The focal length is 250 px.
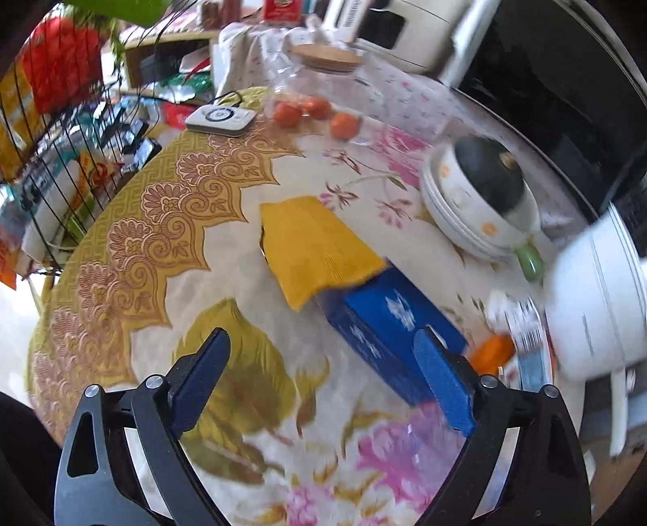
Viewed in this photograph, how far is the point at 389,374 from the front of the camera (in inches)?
7.16

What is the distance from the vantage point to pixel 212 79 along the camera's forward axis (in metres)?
0.467

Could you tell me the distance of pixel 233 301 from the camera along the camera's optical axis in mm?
199

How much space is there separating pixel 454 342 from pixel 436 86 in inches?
15.71

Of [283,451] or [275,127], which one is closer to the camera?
[283,451]

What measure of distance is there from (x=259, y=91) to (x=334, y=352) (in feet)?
1.433

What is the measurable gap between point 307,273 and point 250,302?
0.204 feet

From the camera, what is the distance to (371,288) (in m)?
0.187

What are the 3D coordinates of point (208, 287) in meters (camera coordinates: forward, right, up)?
(0.200, -0.100, -0.020)

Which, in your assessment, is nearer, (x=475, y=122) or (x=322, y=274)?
(x=322, y=274)

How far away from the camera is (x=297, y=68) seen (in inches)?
8.93

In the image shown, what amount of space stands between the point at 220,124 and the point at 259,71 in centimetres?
23.1

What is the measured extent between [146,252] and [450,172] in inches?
12.99

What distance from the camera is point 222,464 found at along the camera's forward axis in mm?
134

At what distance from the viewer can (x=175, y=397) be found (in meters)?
0.064

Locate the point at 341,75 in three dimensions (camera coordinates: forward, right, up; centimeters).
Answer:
(22.5, 2.1, 21.5)

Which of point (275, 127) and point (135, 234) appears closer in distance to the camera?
point (135, 234)

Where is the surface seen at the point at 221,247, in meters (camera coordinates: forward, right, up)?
(0.220, -0.096, 0.015)

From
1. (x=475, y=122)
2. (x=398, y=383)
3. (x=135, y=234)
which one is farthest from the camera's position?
(x=475, y=122)

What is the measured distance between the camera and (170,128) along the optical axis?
0.748 meters

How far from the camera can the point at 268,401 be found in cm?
16.8

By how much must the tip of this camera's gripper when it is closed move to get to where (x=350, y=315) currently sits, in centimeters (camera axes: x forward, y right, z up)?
(5.3, 1.9, -0.2)

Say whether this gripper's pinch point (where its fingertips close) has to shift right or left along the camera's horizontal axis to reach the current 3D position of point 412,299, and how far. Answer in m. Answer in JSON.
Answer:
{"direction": "right", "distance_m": 0.069}

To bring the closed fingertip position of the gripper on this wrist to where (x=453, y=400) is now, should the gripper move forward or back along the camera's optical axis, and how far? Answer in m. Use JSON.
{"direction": "back", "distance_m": 0.060}

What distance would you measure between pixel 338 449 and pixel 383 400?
5.6 cm

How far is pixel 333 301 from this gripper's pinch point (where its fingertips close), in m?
0.066

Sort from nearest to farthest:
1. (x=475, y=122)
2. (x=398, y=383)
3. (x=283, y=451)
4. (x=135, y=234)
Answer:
1. (x=283, y=451)
2. (x=398, y=383)
3. (x=135, y=234)
4. (x=475, y=122)
